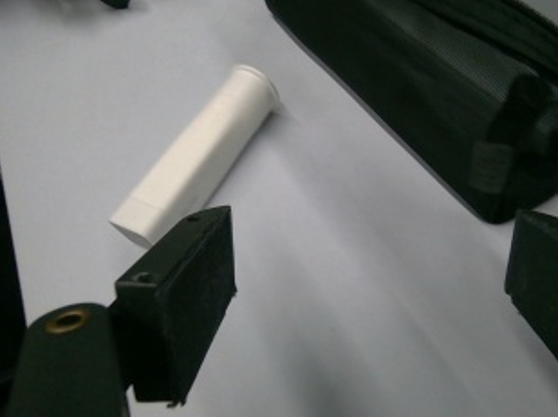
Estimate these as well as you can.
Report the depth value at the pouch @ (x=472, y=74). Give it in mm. 199
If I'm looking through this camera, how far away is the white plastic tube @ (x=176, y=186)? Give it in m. 0.149
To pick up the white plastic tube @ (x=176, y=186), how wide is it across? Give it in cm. 2.5
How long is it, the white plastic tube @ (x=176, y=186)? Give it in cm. 9.0
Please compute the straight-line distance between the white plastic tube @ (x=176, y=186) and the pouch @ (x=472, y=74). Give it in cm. 15.2
